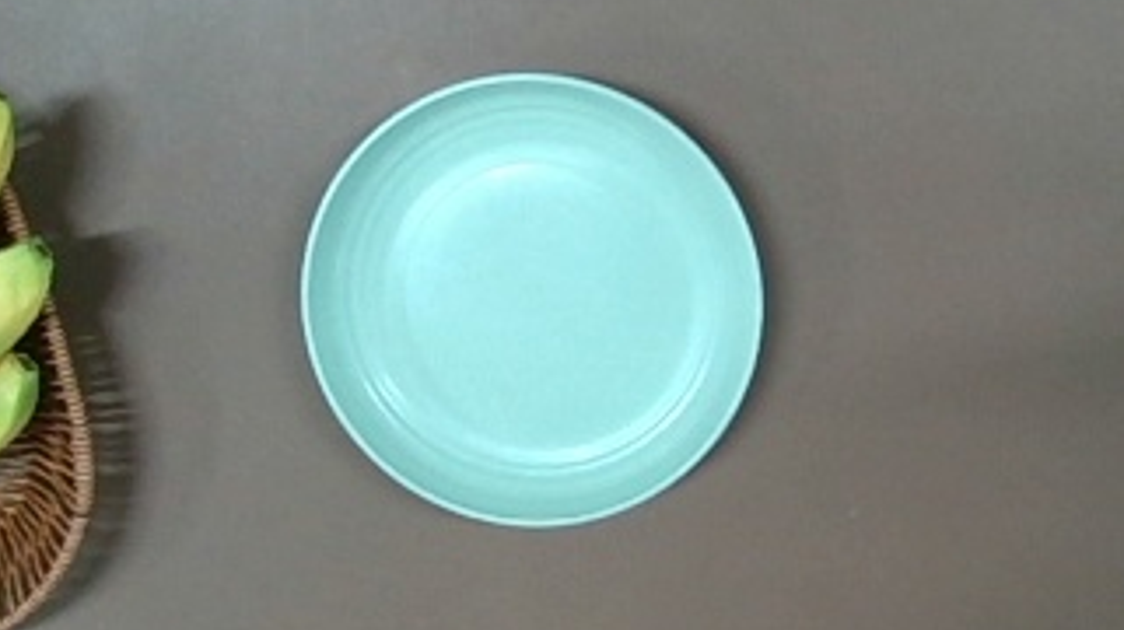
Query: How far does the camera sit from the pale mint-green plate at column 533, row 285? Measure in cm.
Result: 60.0cm
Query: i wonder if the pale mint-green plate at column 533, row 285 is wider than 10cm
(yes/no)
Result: yes
